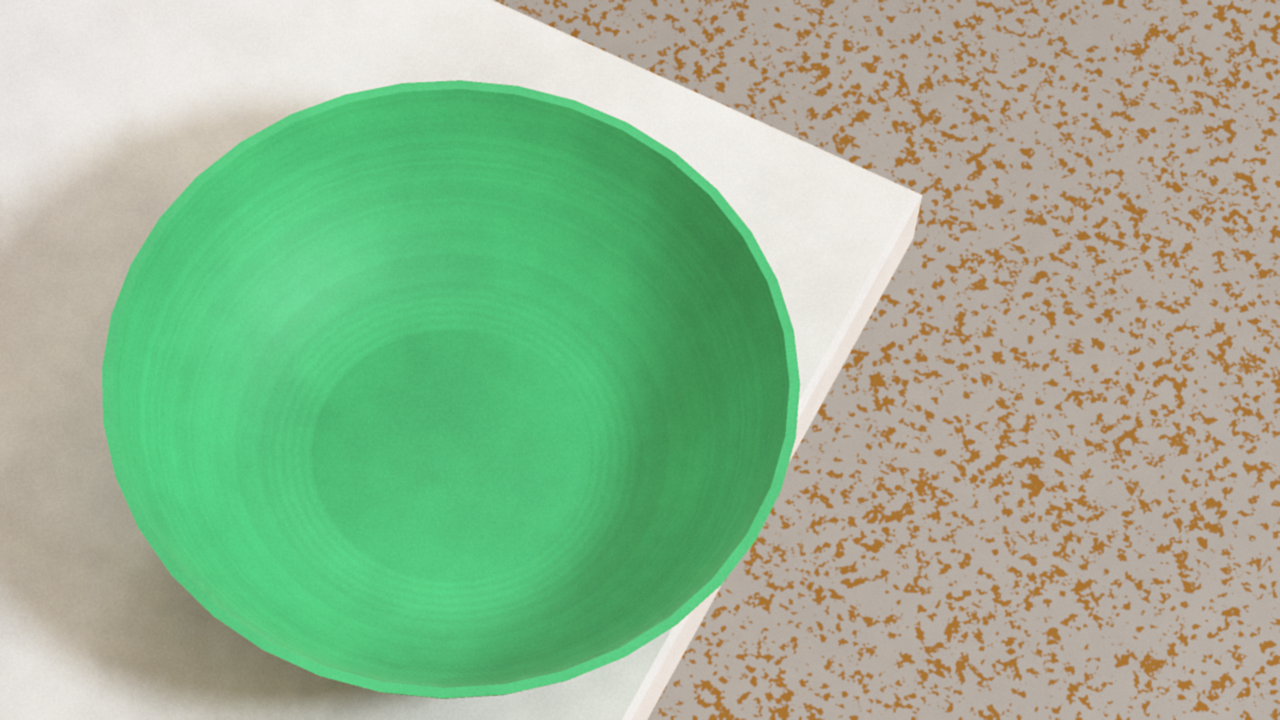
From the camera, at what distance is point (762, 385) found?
1.122 metres

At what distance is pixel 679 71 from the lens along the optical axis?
2.240m

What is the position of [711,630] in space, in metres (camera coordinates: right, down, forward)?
(0.037, 0.142, 2.078)

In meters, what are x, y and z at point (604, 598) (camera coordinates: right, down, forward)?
(-0.010, 0.067, 1.115)

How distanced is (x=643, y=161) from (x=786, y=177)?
0.225ft

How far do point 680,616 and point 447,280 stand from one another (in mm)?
150

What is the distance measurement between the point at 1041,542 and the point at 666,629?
106.0 cm

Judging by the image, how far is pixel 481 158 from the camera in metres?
1.161

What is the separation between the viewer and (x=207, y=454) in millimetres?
1128

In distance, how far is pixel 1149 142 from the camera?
2231 mm

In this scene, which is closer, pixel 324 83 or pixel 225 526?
pixel 225 526

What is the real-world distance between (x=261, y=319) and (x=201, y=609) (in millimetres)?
88

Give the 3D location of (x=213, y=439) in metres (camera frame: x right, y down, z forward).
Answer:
(-0.122, 0.023, 1.132)

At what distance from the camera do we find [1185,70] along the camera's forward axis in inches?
88.76

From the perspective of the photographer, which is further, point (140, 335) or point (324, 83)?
point (324, 83)

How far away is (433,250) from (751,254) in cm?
10.1

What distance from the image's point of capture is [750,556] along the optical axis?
6.887 feet

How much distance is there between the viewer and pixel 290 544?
1.127 metres

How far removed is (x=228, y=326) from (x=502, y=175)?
92 mm

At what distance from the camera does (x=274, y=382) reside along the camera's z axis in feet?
3.775
